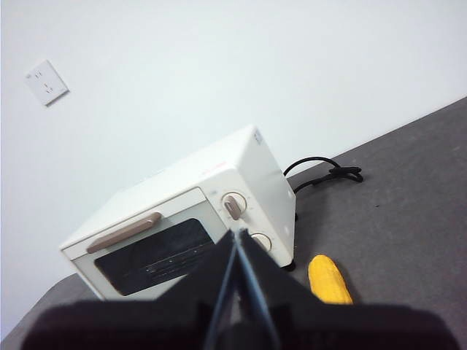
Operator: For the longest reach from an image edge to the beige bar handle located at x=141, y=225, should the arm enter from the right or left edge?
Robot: right
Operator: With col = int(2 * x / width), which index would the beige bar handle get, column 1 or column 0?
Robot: column 0
